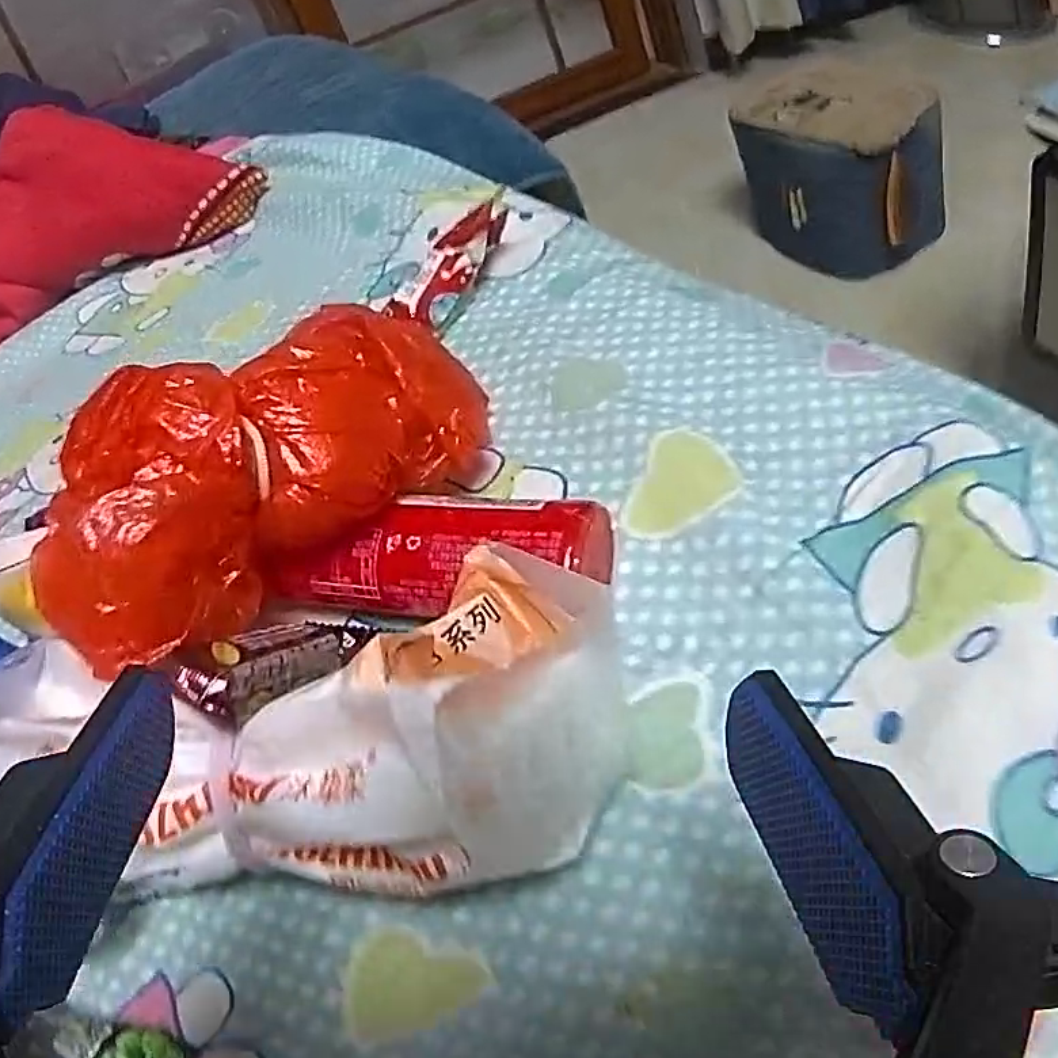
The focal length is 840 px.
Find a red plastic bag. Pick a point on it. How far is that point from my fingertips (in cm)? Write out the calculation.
Where the fingertips would meet: pixel (458, 697), depth ≈ 12.9 cm
Red plastic bag: pixel (197, 472), depth ≈ 18.0 cm
Ahead = object depth - fingertip depth = 18.0 - 12.9 = 5.1 cm
Right of the fingertips ≈ -5.8 cm
Down from the fingertips ≈ -3.5 cm
Total distance = √(ahead² + right² + down²) = √(5.1² + (-5.8)² + (-3.5)²) = 8.5 cm
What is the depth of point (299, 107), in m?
0.967
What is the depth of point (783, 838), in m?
0.090
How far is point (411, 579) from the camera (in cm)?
20.3
